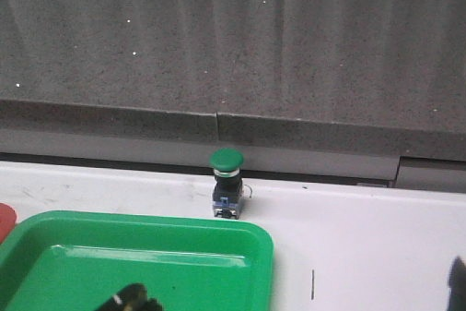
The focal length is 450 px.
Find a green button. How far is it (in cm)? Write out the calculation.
Position in the image: (226, 160)
Edges: (213, 153), (240, 166)
Size in the image = √((240 - 213)² + (166 - 153)²) = 30 px
True size ≈ 3.4 cm
Distance = focal length · true size / size in the image = 450 · 3.4 / 30 = 51.0 cm
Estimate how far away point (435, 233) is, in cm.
52.7
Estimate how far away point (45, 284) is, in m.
0.438
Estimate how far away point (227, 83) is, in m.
0.591
